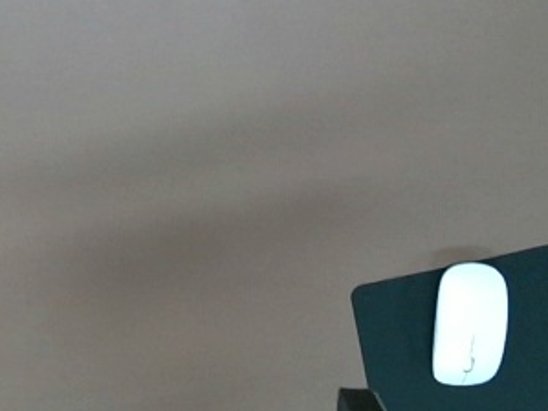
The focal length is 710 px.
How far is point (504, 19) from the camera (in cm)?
55.4
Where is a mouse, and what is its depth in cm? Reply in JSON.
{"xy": [473, 294], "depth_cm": 58.7}
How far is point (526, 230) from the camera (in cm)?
59.2
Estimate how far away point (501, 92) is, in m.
0.57
